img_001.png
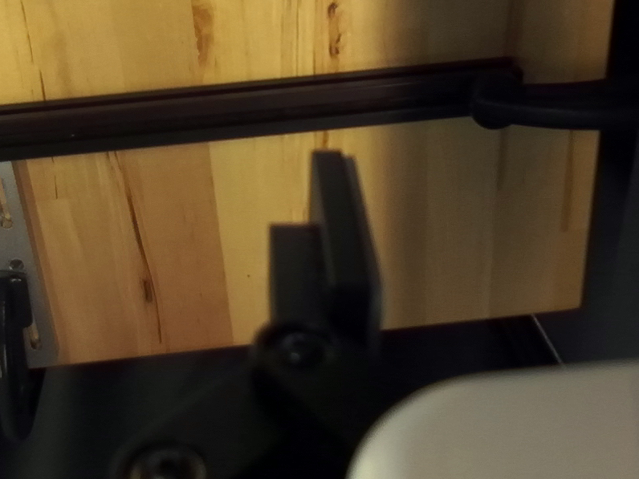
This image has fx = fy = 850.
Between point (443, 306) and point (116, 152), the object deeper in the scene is point (443, 306).
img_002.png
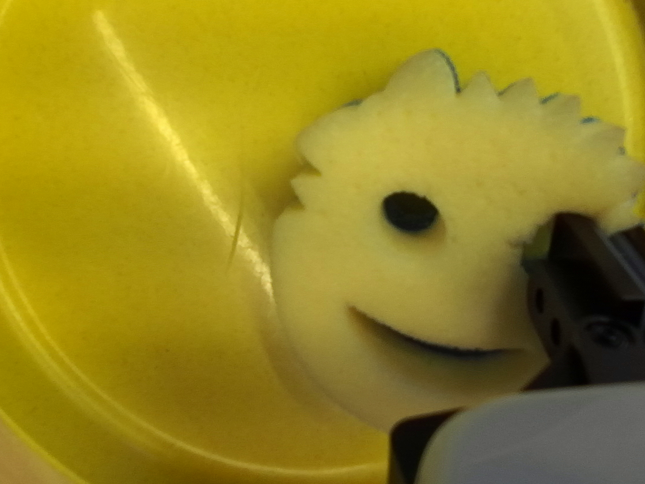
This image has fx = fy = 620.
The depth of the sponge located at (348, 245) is 157 millimetres.
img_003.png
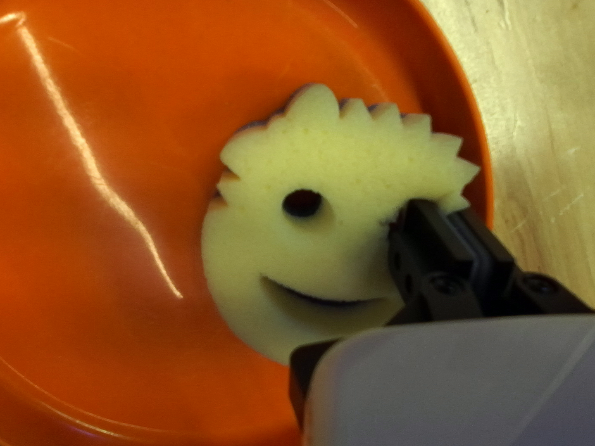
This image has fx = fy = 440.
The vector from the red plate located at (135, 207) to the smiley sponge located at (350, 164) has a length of 96 millimetres.
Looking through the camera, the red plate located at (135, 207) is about 184 millimetres away.
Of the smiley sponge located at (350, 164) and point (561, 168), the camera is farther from point (561, 168).
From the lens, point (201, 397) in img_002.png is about 219 millimetres away.
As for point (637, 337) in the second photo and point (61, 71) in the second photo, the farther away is point (61, 71) in the second photo.
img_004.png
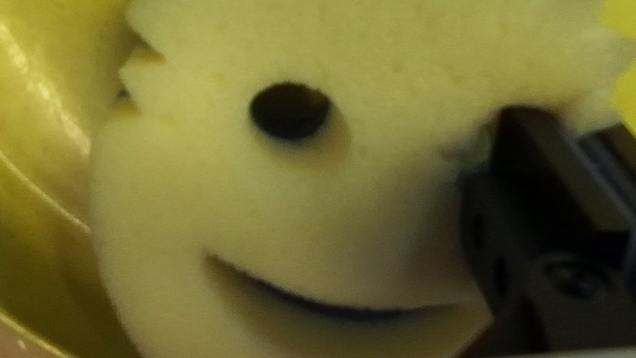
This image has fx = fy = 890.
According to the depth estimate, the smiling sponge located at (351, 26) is 146 millimetres from the camera.
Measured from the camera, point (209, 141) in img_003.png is 178 millimetres away.
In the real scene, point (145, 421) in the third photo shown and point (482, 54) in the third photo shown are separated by 229 millimetres, point to point.
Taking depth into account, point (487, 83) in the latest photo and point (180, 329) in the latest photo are 71 millimetres apart.
